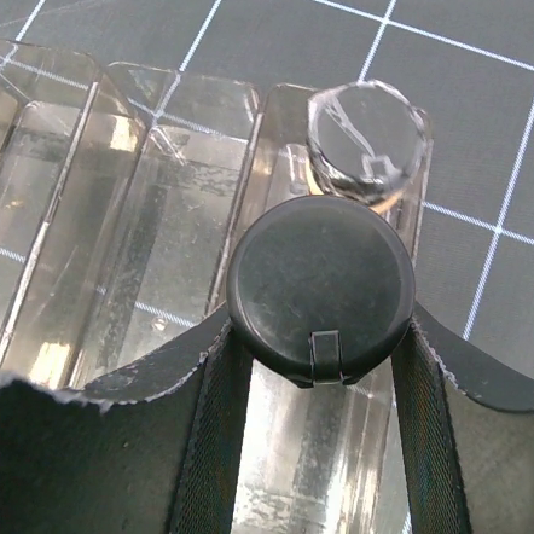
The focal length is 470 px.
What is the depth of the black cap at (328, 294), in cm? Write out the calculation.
True size ≈ 4.0 cm
Edge pixels: (243, 238), (398, 341)
Size in pixels = √((398 − 243)² + (341 − 238)²) = 186 px
Distance = focal length × true size ÷ size in pixels = 470 × 4.0 ÷ 186 = 10.1 cm
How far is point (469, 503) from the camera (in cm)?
6.8
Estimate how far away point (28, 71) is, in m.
0.285
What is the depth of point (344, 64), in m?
0.289
